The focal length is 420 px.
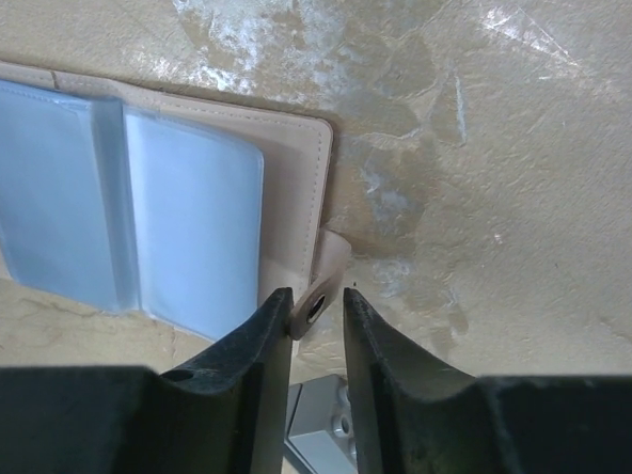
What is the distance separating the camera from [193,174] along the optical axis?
141 mm

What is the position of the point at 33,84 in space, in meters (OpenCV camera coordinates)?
(-0.104, -0.056, 0.155)

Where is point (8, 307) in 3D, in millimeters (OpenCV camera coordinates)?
(-166, 38, 224)

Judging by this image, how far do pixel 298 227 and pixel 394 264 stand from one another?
1.56 inches

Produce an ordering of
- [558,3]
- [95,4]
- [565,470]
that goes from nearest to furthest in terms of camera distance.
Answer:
[565,470] < [558,3] < [95,4]

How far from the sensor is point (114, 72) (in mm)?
147

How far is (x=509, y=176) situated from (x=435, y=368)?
8.5 cm

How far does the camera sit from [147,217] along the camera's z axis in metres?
0.159

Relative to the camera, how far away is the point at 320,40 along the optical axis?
0.129m

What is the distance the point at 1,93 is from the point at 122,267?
0.074 meters

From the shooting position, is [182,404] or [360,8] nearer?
[182,404]

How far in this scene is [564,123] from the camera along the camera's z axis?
126 millimetres

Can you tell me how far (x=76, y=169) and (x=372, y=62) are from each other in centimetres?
11.2

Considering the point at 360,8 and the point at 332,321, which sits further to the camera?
the point at 332,321

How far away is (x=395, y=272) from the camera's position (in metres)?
0.164

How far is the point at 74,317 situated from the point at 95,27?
0.475ft

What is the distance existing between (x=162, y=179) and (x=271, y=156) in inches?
1.54

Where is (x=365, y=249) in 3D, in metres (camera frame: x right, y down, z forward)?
(0.019, 0.005, 0.161)

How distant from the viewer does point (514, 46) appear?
0.119 m

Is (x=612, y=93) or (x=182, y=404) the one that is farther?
(x=612, y=93)

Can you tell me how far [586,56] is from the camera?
0.116m

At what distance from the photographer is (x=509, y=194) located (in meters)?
0.140

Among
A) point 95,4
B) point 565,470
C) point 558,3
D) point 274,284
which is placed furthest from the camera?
point 274,284
